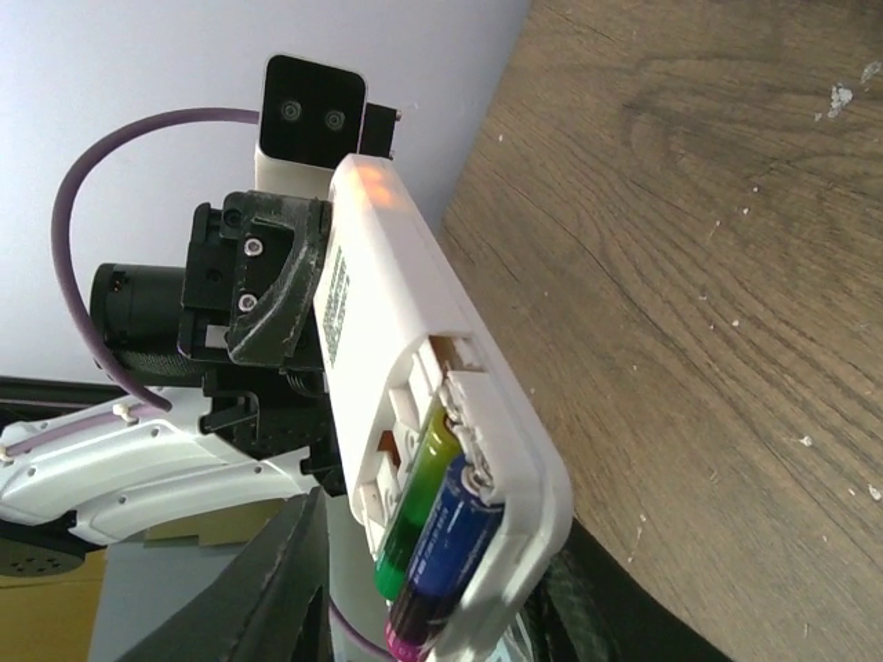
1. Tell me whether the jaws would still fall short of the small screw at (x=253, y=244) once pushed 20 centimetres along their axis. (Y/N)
N.
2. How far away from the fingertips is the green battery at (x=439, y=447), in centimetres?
2.2
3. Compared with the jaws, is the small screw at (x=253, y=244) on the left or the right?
left
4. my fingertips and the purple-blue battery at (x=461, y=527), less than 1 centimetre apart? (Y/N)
N.
